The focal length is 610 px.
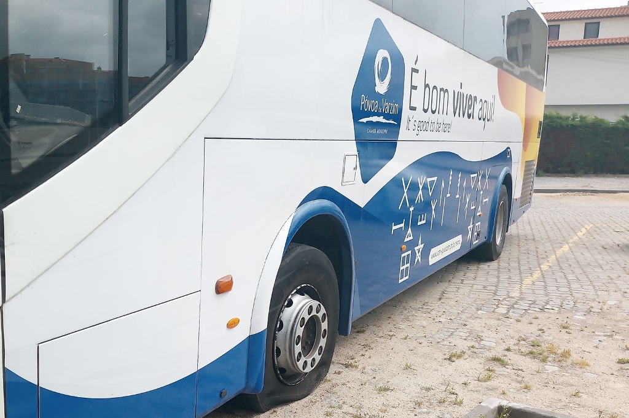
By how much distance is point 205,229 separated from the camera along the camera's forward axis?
278 centimetres

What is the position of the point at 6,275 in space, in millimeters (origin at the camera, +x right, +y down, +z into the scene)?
(-977, 212, 1938)

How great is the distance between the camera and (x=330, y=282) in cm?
414

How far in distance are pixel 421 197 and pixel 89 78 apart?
3.87 m

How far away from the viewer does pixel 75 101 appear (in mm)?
2146

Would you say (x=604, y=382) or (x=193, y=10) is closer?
(x=193, y=10)

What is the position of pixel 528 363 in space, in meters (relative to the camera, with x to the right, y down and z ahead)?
(1.73, 1.24, 4.93)

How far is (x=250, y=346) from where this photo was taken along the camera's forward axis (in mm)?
3271

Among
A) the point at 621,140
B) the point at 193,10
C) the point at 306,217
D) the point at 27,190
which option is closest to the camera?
the point at 27,190

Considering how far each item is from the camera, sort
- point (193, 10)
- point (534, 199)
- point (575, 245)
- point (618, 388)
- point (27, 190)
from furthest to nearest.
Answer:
point (534, 199) > point (575, 245) > point (618, 388) > point (193, 10) > point (27, 190)

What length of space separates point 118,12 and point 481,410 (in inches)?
116

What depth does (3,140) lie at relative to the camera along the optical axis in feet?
6.38

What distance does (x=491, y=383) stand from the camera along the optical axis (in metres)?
4.48

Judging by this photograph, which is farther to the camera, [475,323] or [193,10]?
[475,323]

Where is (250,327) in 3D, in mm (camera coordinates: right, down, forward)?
(-342, 631, 3254)

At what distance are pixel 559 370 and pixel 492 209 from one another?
4.28 m

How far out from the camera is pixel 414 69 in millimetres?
5156

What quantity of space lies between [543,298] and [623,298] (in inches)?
37.3

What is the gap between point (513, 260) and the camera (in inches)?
378

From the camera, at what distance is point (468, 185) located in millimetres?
7324

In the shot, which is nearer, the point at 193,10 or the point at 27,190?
the point at 27,190

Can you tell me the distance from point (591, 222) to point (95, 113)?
47.5ft

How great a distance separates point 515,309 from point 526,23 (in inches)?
193
